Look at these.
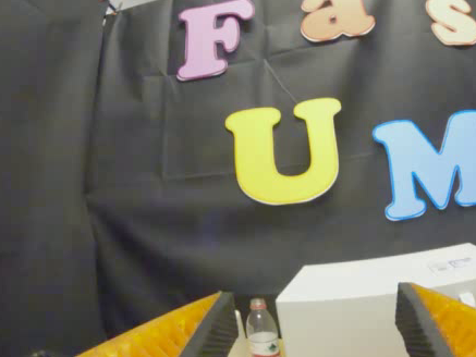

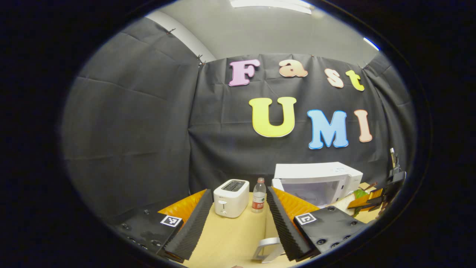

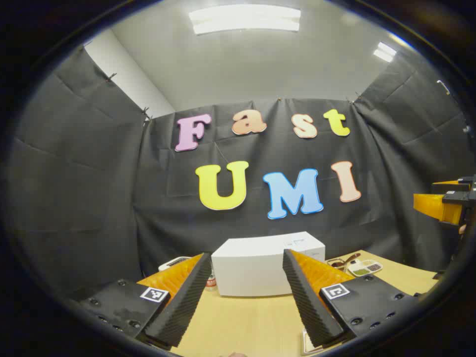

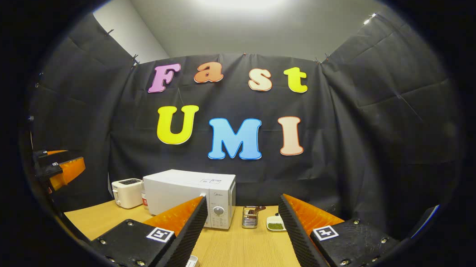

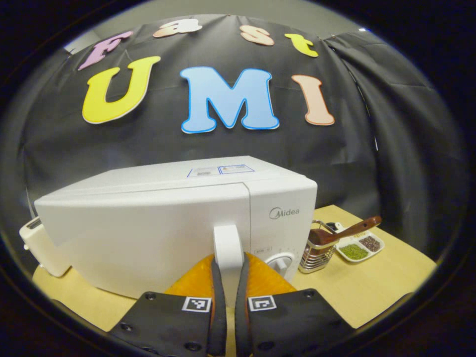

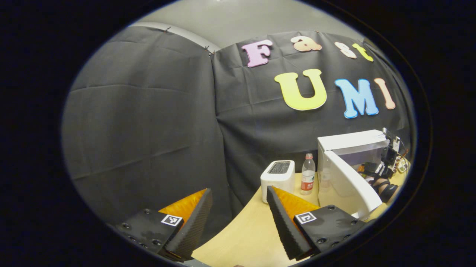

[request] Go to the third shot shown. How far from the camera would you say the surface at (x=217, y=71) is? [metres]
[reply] 1.941
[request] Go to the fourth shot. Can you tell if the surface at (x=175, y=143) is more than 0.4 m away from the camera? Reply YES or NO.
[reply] YES
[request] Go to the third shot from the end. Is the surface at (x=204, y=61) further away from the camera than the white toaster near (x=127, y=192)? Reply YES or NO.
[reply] YES
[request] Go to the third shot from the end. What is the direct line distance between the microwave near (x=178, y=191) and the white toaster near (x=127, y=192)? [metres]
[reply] 0.348
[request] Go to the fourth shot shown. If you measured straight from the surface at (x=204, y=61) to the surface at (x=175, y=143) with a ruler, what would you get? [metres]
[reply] 0.805
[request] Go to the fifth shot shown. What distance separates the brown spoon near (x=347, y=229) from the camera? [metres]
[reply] 0.230
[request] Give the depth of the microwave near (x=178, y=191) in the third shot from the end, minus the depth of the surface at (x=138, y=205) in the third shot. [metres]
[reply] -0.449
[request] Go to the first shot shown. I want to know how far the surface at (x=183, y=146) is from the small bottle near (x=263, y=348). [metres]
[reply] 0.705
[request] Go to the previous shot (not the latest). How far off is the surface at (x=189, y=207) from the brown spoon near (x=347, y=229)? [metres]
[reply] 0.278
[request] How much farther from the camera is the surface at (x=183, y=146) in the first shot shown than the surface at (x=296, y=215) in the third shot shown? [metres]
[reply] 0.175
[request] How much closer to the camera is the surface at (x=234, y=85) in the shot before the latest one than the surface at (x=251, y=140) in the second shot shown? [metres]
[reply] 0.324
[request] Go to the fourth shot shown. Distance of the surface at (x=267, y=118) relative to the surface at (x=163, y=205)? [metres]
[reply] 0.865
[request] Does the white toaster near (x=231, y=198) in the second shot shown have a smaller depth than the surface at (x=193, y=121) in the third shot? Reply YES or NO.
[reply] YES
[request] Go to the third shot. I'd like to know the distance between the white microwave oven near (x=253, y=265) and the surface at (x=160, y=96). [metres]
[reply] 3.023
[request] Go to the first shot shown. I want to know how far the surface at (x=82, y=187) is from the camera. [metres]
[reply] 1.079
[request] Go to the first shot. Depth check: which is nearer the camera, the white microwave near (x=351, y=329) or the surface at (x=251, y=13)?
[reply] white microwave near (x=351, y=329)
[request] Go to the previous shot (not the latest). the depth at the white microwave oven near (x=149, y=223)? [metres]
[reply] 0.124
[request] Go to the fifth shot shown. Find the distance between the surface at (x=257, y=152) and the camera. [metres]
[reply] 0.571
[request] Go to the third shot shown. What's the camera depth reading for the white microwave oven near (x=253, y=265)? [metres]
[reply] 0.511
